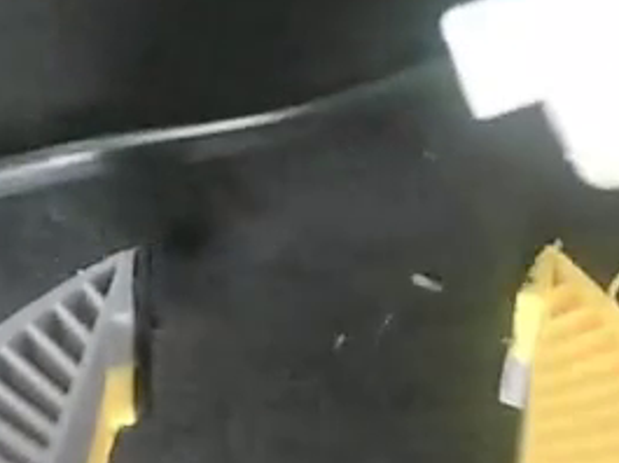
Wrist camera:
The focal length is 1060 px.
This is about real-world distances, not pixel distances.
The straight-line distance between point (66, 155) and point (409, 68) is 40 millimeters.
The camera is separated from point (178, 209) by 126 millimeters.
The distance between the camera and point (33, 239) comes out to 126 millimeters.
Measured from the camera, point (430, 211) is 129 millimeters away.
